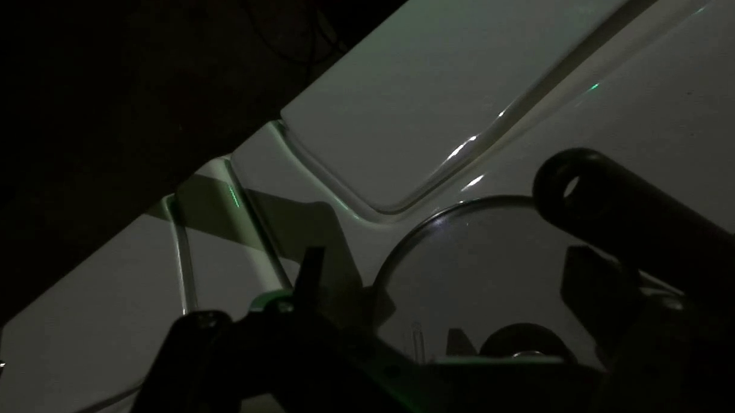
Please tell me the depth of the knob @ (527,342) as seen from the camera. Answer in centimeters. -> around 25.5 cm
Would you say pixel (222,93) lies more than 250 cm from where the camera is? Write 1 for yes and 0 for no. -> 0
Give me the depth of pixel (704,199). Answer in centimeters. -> around 28.6 cm
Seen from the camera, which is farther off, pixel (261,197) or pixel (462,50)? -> pixel (261,197)
